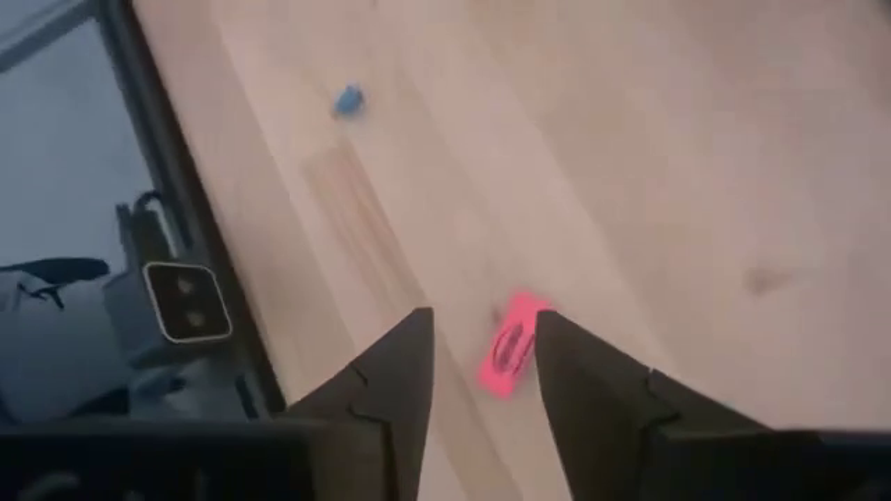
### In the horizontal range covered by the pink clip @ [508, 343] and the tiny blue binder clip @ [348, 99], is the pink clip @ [508, 343] at the left or right end? Format: JSON
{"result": "right"}

### If the arm was aimed at the tiny blue binder clip @ [348, 99] but stopped at the pink clip @ [508, 343], on which side of its target did it miss, right or left? Format: JSON
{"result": "right"}

